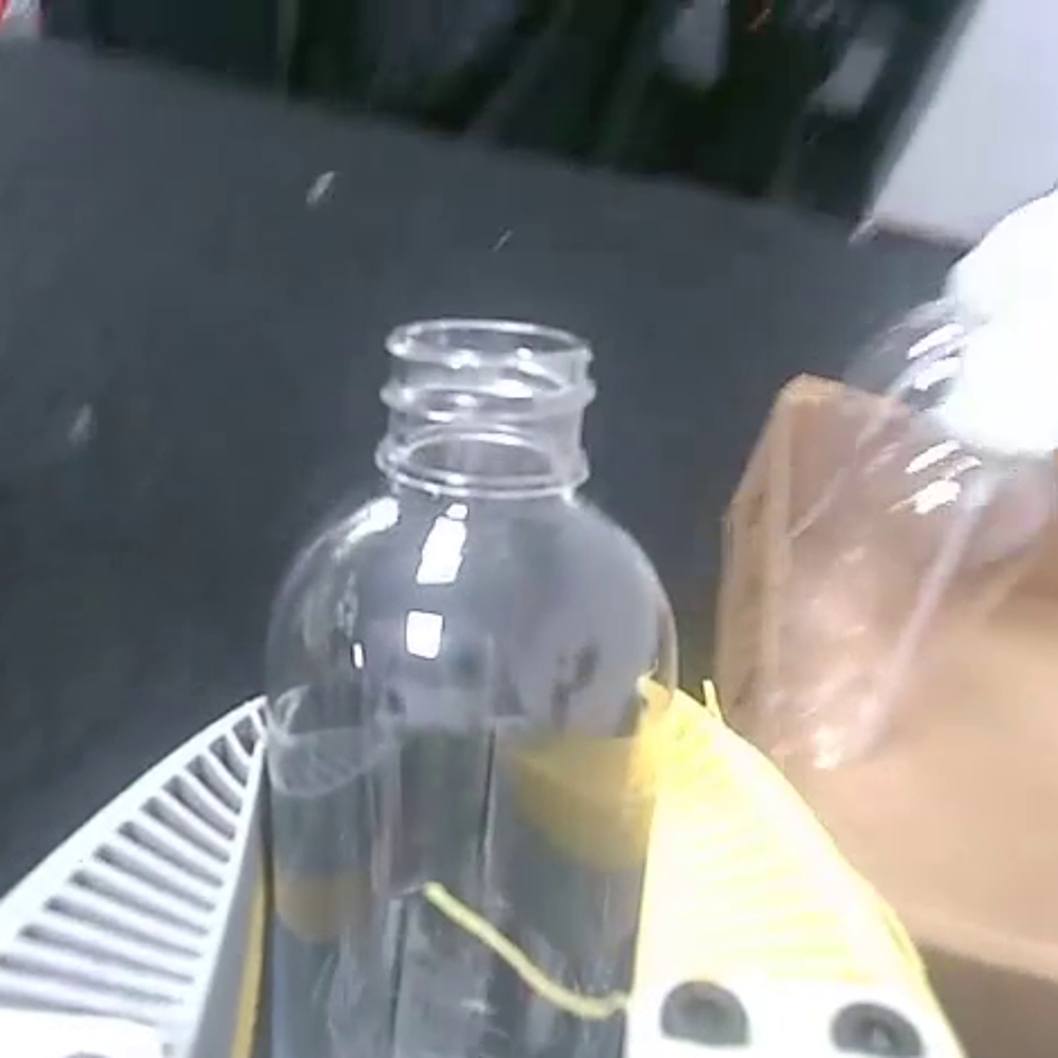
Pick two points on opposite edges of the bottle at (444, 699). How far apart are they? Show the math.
True span ~ 3.8 cm
Edges: (270, 699), (643, 699)
Span in pixels = 643 - 270 = 373 px
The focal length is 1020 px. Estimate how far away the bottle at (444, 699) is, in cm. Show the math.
Depth = focal length * true span / span in pixels = 1020 * 3.8 / 373 = 10.4 cm
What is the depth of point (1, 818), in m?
0.23
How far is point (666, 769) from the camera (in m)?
0.11
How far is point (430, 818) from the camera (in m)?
0.10
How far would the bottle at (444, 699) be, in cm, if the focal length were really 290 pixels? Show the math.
Depth = focal length * true span / span in pixels = 290 * 3.8 / 373 = 3.0 cm
